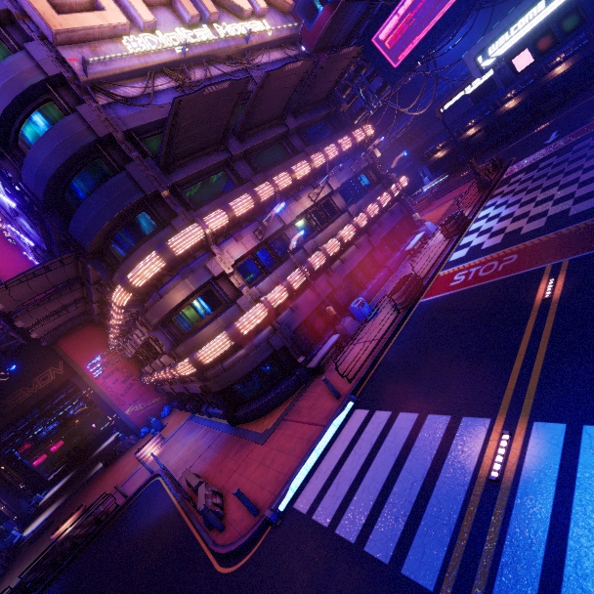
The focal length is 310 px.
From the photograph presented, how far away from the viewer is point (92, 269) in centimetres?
1763

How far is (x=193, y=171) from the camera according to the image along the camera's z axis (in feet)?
51.9

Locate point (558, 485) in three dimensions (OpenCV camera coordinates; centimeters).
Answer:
(459, 330, 545)

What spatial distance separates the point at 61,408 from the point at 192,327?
30255mm

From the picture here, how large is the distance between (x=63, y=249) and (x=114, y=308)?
705cm

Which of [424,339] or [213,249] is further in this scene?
[213,249]

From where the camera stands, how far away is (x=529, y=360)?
8.13 m

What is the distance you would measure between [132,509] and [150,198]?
56.0ft

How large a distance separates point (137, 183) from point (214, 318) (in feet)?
23.0

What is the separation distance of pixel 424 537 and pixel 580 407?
13.4ft

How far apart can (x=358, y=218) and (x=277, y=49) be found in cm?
1256

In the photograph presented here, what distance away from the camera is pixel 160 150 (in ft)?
45.7

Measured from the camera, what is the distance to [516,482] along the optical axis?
5.92m

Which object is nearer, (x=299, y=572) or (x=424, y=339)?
(x=299, y=572)

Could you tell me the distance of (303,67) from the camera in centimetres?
1625

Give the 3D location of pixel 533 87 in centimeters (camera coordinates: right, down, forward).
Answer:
(2762, -2442, 3658)

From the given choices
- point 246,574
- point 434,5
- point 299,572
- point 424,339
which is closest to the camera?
point 299,572

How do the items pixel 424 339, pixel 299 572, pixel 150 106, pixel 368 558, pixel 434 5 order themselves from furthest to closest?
pixel 434 5, pixel 150 106, pixel 424 339, pixel 299 572, pixel 368 558

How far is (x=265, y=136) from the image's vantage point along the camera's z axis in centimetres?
1885

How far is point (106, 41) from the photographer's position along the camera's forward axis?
46.0 feet

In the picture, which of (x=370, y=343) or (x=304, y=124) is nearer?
(x=370, y=343)

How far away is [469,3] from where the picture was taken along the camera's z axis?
19.9 metres

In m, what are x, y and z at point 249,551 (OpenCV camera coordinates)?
(-1.37, 7.36, 8.97)
